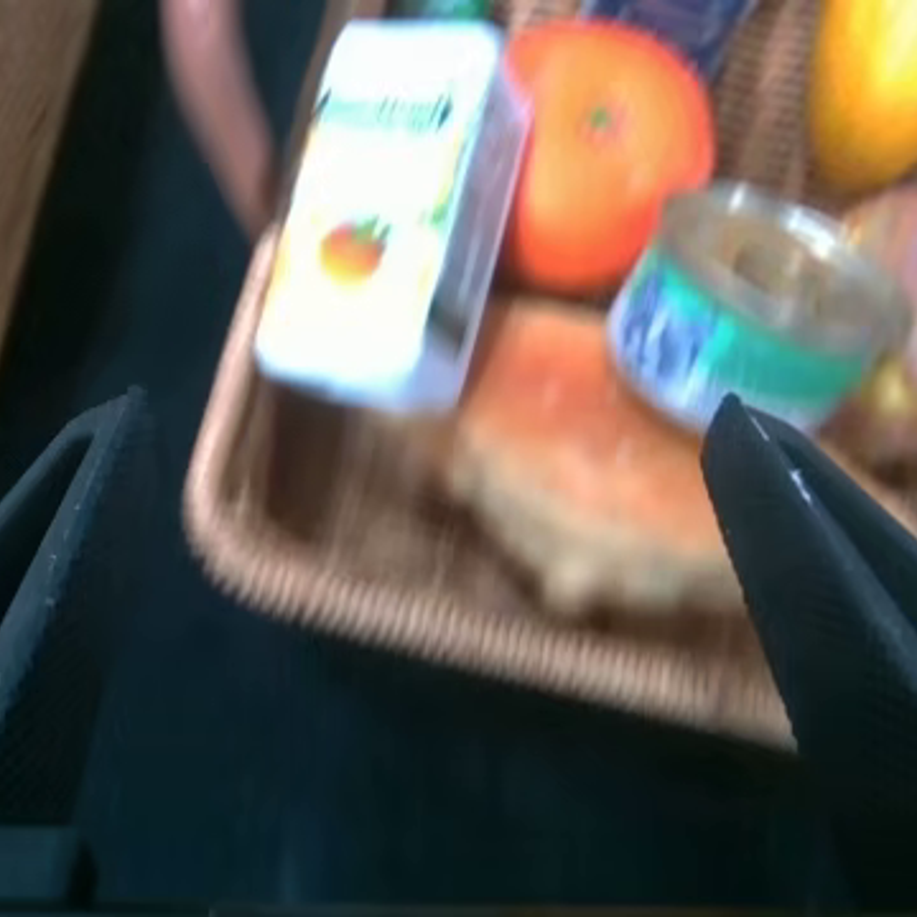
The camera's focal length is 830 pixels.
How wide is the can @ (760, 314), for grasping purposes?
5.9 centimetres

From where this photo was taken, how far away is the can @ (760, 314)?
Somewhere near 18.8 centimetres.

